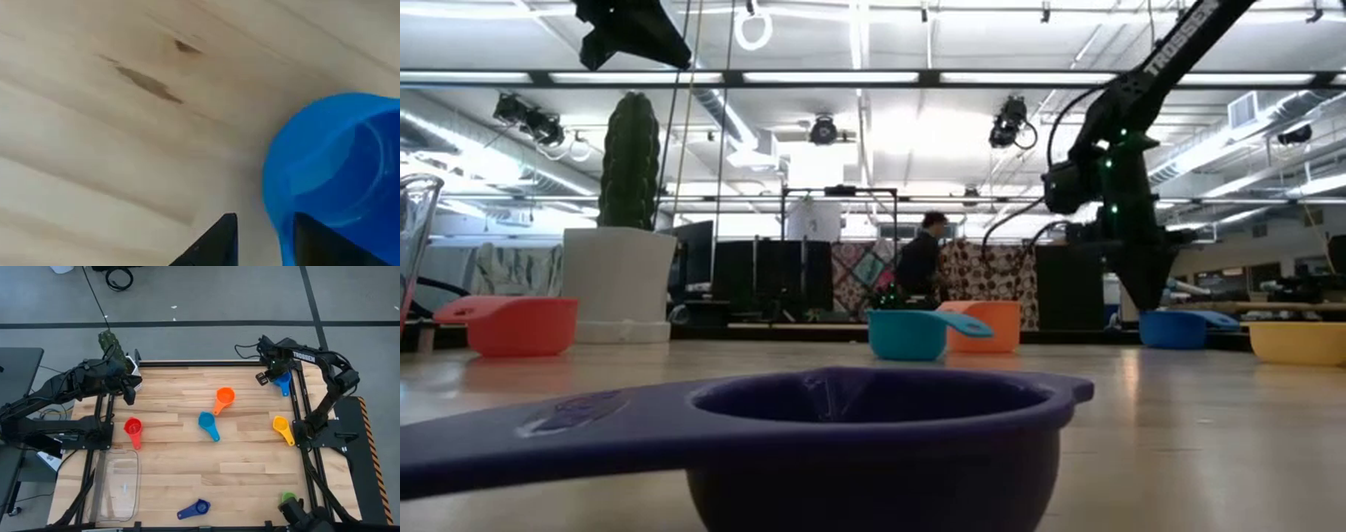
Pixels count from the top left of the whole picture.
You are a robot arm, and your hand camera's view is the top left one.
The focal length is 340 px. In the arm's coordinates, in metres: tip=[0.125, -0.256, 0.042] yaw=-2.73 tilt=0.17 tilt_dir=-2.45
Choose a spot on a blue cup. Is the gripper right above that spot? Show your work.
Blue cup: pixel (383, 188)
Going straight down, the gripper lands at: (240, 171)
Error right in the picture: about 0.070 m
Error up in the picture: about -0.009 m
Picture right, in the arm's axes = (cos(yaw), sin(yaw)) = (cos(-2.73), sin(-2.73)) = (-0.916, -0.400)
Picture up, in the arm's axes = (-sin(yaw), cos(yaw)) = (0.400, -0.916)
Move = error right * picture right + error up * picture up = 0.070 * (-0.916, -0.400) + (-0.009) * (0.400, -0.916) = (-0.068, -0.020) m
Goal = tip + move = (0.125, -0.256) + (-0.068, -0.020) = (0.057, -0.276) m
Distance to move = sqrt((-0.068)^2 + (-0.020)^2) = 0.071 m
Lined up (within 0.02 m)? 0.071 >= 0.02, so no
